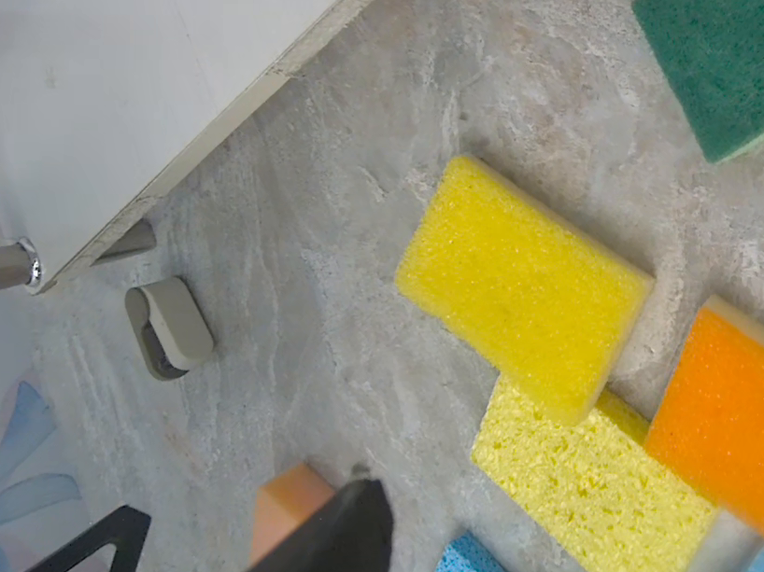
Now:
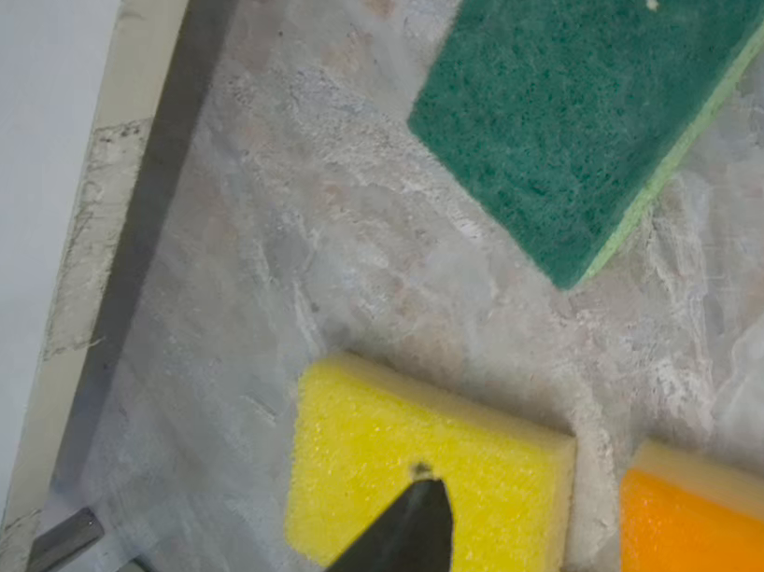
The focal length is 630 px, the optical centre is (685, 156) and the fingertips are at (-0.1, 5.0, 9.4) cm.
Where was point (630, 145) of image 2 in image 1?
out of view
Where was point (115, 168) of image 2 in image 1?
out of view
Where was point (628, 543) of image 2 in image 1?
[684, 358]
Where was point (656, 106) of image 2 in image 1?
out of view
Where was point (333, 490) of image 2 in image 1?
[450, 256]
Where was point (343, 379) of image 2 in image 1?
[483, 175]
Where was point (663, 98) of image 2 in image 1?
out of view
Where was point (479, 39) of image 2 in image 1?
out of view
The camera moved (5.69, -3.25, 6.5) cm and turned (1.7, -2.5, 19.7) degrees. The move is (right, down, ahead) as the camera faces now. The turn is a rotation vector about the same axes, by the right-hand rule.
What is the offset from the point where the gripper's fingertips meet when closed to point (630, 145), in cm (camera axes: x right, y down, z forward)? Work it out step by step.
Match in image 1: out of view, so can't triangulate
Depth by eye: about 16.3 cm
Right of the camera = (x - centre x) * depth / focal length = (630 - 685) * 16.3 / 630 = -1.4 cm
Down from the camera = (y - centre y) * depth / focal length = (145 - 156) * 16.3 / 630 = -0.3 cm
Offset = (right, down, depth) - fingertips = (-1.4, -0.3, 16.3) - (-0.1, 5.0, 9.4) = (-1.3, -5.3, 6.9) cm
Would closing now pinch that exact spot? no
